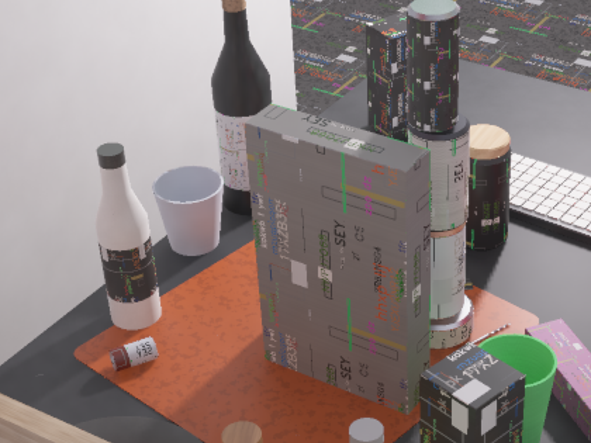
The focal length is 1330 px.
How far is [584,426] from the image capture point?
139.2cm

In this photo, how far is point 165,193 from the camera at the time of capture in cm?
172.2

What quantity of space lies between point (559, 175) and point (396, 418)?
0.521 metres

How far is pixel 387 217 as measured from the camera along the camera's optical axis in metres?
1.307

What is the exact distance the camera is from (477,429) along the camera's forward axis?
1185 millimetres

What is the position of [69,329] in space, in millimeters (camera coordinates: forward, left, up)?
(1601, 269, -129)

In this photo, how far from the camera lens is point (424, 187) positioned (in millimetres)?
1308

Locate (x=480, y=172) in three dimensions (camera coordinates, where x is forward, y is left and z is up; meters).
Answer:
(1.617, -0.226, 0.060)

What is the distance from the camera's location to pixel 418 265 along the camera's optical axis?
4.425 ft

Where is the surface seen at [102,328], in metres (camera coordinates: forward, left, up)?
(1.599, 0.231, -0.128)

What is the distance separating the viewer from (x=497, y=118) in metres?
1.968

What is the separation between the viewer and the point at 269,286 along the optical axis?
4.795 ft

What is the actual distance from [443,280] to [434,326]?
6.1 centimetres

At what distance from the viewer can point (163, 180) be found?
5.634 feet

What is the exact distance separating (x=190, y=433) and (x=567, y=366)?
41.3 centimetres
